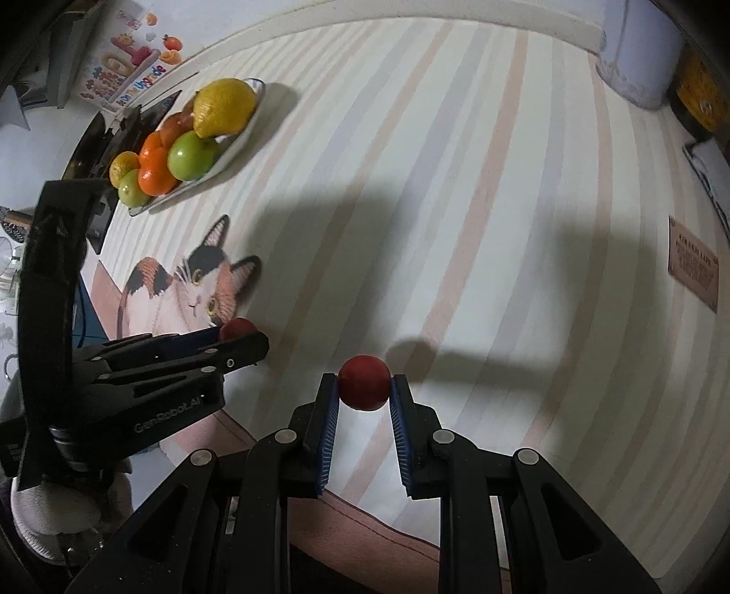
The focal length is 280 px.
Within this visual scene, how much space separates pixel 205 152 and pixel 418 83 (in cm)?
20.1

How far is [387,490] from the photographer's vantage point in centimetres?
15.4

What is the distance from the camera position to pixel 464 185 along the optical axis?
16.1cm

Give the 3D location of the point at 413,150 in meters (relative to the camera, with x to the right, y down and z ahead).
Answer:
(0.036, -0.114, 0.176)

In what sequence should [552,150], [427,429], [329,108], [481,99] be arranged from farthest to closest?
[329,108], [481,99], [552,150], [427,429]

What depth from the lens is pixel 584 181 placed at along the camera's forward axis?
132 millimetres

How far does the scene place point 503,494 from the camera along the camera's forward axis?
0.199ft

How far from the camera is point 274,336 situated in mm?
194

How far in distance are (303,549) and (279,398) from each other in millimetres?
133

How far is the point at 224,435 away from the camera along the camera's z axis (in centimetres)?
20.0

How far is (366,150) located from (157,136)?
11.97 inches

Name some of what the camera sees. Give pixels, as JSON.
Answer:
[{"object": "brown label", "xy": [694, 269]}]

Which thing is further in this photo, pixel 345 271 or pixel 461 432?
pixel 345 271

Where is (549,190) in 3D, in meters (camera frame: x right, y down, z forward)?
(0.121, -0.078, 0.142)

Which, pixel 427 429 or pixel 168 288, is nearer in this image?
pixel 427 429

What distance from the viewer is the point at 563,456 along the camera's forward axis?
0.122 m

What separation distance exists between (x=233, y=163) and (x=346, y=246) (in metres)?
0.174

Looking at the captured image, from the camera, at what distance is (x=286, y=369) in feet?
0.618
